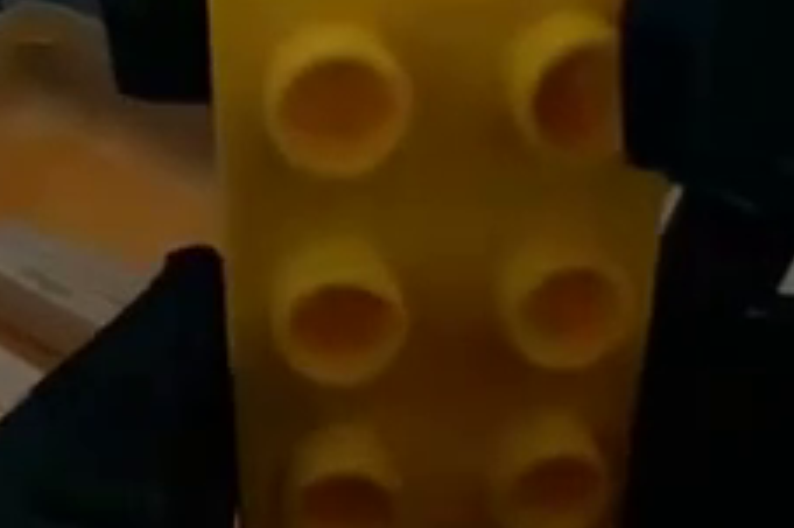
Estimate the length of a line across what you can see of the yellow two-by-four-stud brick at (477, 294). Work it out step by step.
Physical span ≈ 3.0 cm
Edges: (229, 312), (651, 283)
Apparent span = sqrt((651 - 229)^2 + (312 - 283)^2) = 423 px
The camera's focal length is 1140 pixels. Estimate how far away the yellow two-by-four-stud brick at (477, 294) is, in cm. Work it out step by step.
Distance = focal length * physical span / apparent span = 1140 * 3.0 / 423 = 8.1 cm
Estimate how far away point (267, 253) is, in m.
0.080
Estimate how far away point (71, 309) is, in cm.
43.9
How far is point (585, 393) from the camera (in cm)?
8.6
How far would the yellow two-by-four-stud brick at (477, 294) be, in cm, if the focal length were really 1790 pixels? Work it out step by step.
Distance = focal length * physical span / apparent span = 1790 * 3.0 / 423 = 12.7 cm
